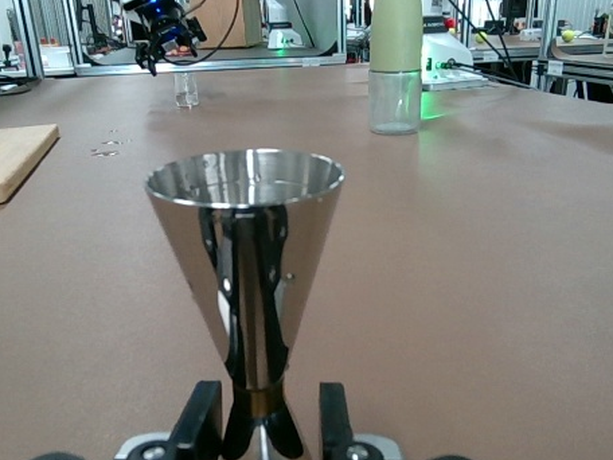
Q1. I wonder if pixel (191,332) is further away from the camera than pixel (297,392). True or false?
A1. True.

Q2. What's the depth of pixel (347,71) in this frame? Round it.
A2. 156 cm or so.

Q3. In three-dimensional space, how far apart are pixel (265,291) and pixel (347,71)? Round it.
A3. 152 cm

